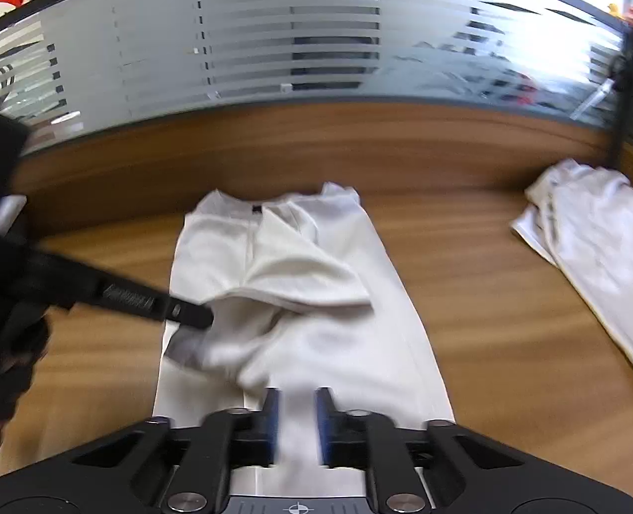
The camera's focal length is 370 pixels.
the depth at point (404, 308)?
31.0 centimeters
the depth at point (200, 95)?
39.9 centimeters
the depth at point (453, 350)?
27.8 centimeters
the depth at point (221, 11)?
34.3 centimeters
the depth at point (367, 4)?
35.8 centimeters
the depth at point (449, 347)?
28.1 centimeters
